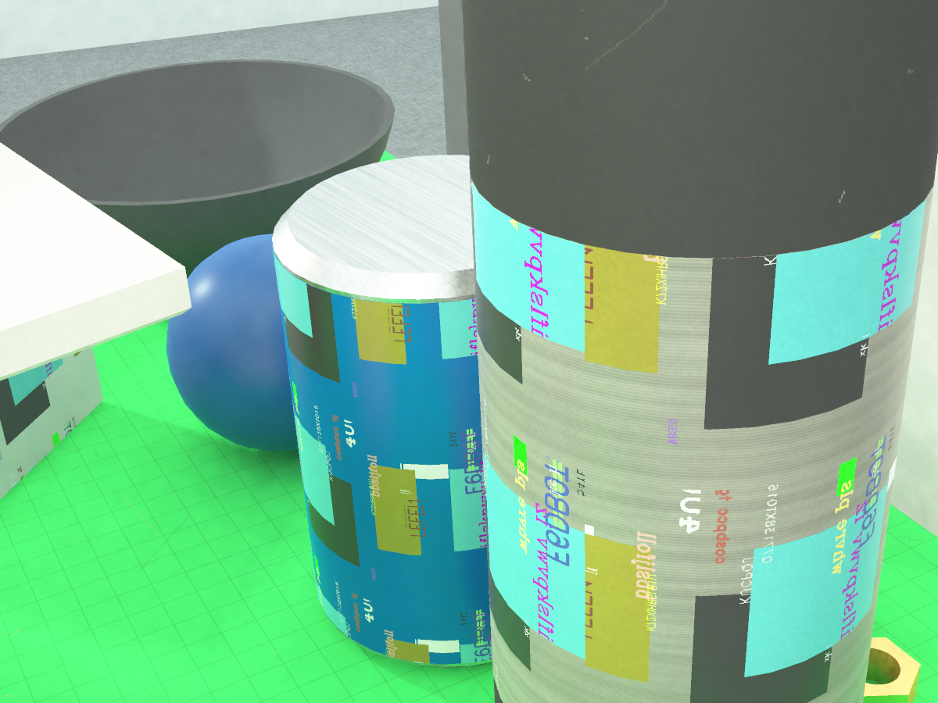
Straight-line distance, the point at (346,290) to the bowl at (203,145): 13.3 in.
The distance from the camera to the bowl at (203,145) is 23.6 in.
The distance between the lens and the point at (113,345) is 19.3 in.
